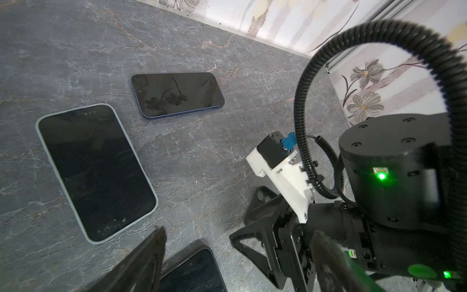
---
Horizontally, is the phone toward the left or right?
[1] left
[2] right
1
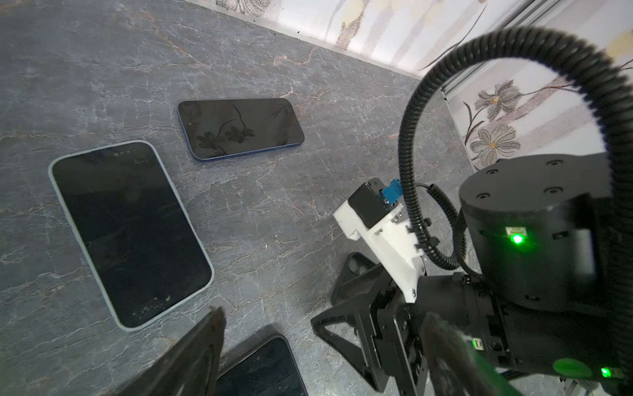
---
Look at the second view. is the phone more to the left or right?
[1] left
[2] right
1
